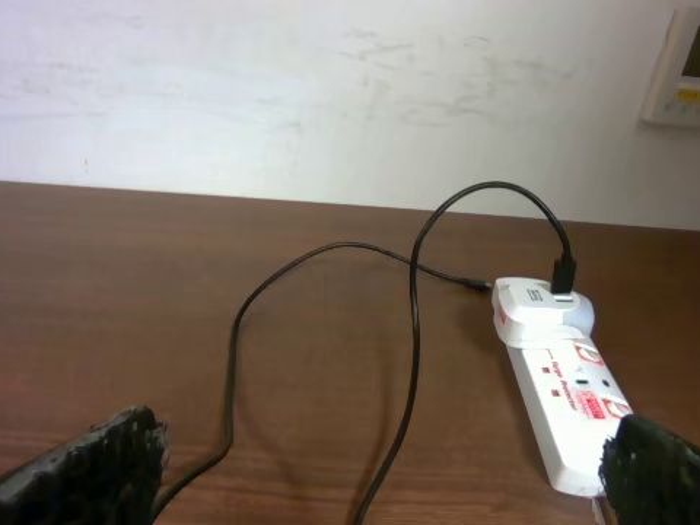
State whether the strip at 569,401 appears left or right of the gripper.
Right.

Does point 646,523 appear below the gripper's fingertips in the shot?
Yes.

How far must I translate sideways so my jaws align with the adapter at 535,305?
10.6 cm to the right.

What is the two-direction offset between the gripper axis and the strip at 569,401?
11.6 cm to the right, 14.0 cm down.

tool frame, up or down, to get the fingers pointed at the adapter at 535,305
Down.

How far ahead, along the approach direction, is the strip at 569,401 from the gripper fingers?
17.2 cm.

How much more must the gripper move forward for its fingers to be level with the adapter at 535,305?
23.3 cm.

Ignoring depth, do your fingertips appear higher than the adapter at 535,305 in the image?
No.

